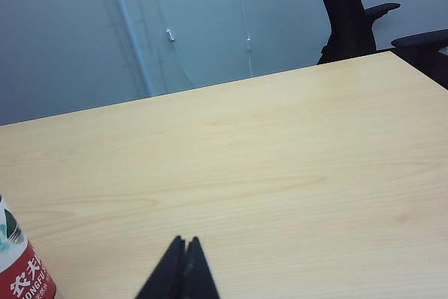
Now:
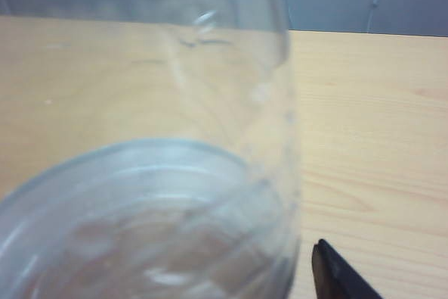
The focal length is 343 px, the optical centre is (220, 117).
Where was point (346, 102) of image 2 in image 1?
[168, 142]
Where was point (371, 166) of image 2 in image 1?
[169, 179]
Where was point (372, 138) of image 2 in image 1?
[175, 161]
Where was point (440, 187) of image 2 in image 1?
[203, 179]
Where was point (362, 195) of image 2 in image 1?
[157, 197]
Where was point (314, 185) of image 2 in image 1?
[131, 200]
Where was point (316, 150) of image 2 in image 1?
[139, 179]
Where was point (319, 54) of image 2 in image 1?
[162, 112]
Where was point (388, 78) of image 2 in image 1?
[201, 118]
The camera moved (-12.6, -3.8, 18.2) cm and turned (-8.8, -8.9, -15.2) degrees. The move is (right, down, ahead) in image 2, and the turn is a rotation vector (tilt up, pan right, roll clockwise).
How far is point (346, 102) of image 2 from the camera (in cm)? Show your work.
Match in image 1: (168, 142)
Lens distortion: small
Without the rotation = (168, 142) rotated by (8.8, 8.9, 15.2) degrees = (223, 82)
Parallax in x = 223 - 346 = -123 px
Pixels from centre = 223 - 220 = 3 px
Depth = (focal length * move right - pixels from centre * move ahead) / parallax = (343 * (-12.6) - 3 * 18.2) / (-123) = (-4321.8 - 54.6) / (-123) = -4376.4 / (-123) = 35.6 cm
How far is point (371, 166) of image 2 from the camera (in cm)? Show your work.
Match in image 1: (169, 179)
Lens distortion: small
Without the rotation = (169, 179) rotated by (8.8, 8.9, 15.2) degrees = (215, 118)
Parallax in x = 215 - 371 = -156 px
Pixels from centre = 215 - 220 = -5 px
Depth = (focal length * move right - pixels from centre * move ahead) / parallax = (343 * (-12.6) - (-5) * 18.2) / (-156) = (-4321.8 - (-91)) / (-156) = -4230.8 / (-156) = 27.1 cm
